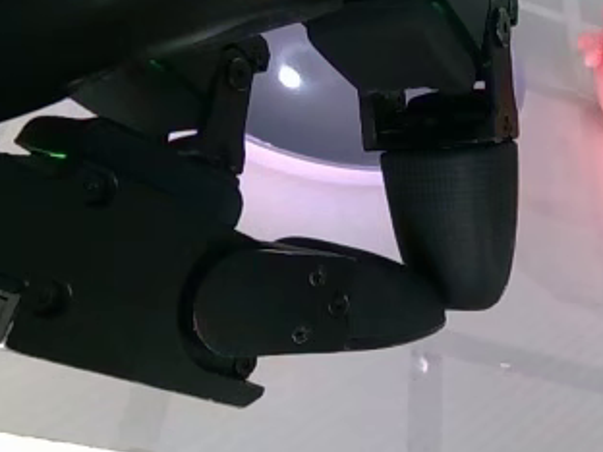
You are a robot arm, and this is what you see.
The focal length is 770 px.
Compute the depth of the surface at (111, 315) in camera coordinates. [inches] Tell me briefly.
Estimated at 3.7 inches.

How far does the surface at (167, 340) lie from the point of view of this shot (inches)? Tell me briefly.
3.9 inches from the camera.

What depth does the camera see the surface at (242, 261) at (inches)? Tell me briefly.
The camera is 4.2 inches from the surface at (242, 261).

